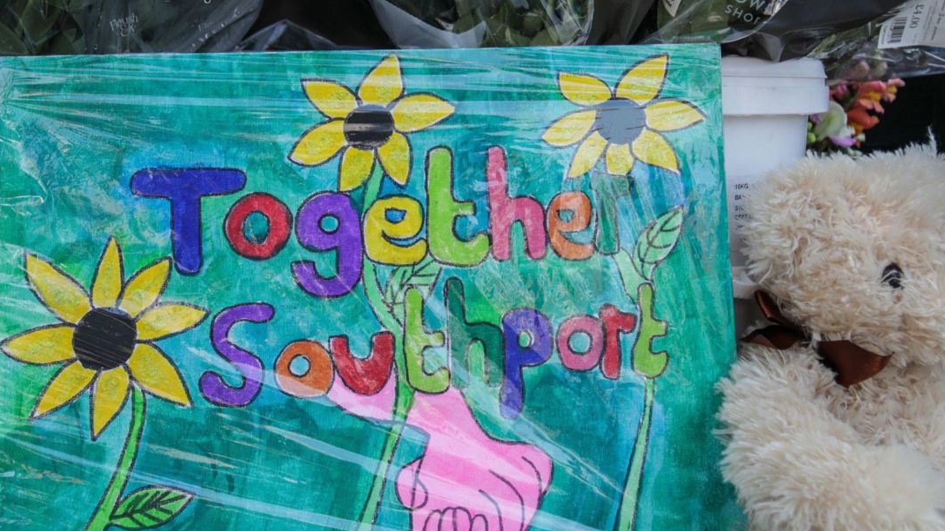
From where the picture was taken, the brown ribbon bow is about 0.667 metres away.
The teal painted sign at x=358, y=334 lies at roughly 0.649 metres from the camera.
